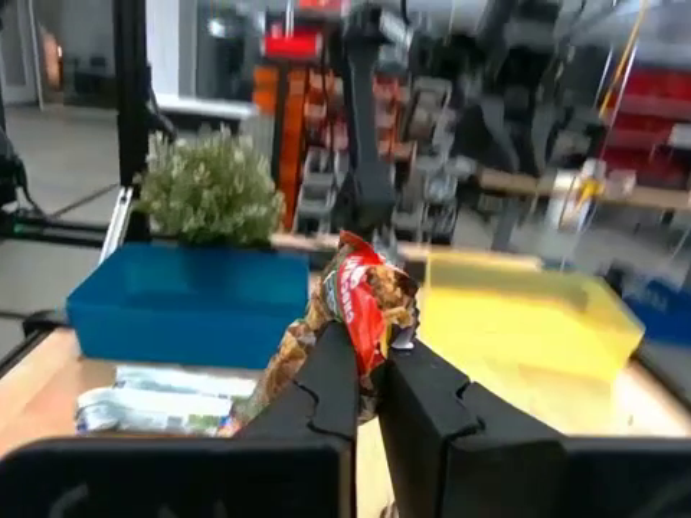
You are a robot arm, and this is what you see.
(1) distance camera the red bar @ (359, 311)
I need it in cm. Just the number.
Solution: 9.4
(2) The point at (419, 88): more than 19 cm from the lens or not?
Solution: Yep
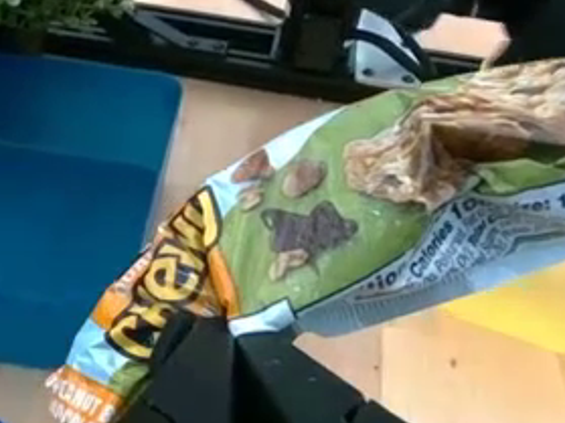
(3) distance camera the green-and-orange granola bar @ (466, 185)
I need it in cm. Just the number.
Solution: 10.7
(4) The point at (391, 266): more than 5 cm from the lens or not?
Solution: Yep
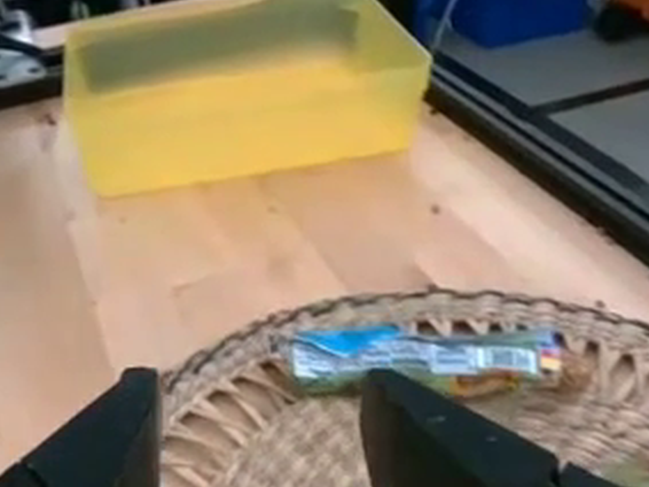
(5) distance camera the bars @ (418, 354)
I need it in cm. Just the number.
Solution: 34.4
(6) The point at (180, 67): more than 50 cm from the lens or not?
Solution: Yep
